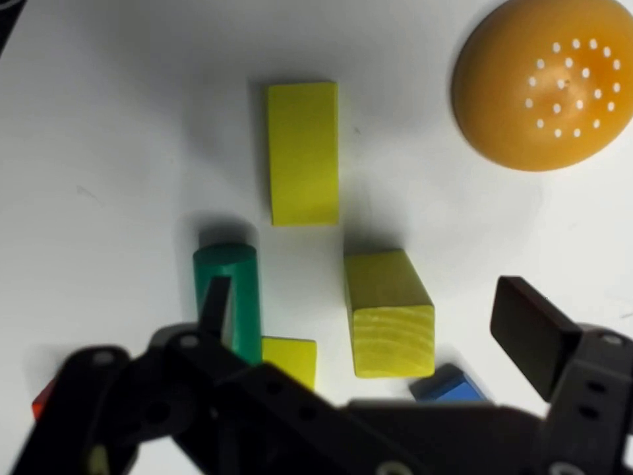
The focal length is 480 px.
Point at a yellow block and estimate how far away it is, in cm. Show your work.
Pixel: (300, 103)
Endpoints: (301, 83), (305, 225)
Span in pixels = √((305 − 301)² + (225 − 83)²) = 142 px
Actual span ≈ 5.4 cm
Distance = focal length × actual span ÷ span in pixels = 480 × 5.4 ÷ 142 = 18.3 cm
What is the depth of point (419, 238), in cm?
22.0
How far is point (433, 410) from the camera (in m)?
0.095
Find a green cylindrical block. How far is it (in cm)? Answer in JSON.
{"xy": [221, 259], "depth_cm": 19.9}
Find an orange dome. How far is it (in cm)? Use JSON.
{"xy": [548, 84], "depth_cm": 17.9}
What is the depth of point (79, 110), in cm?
21.1
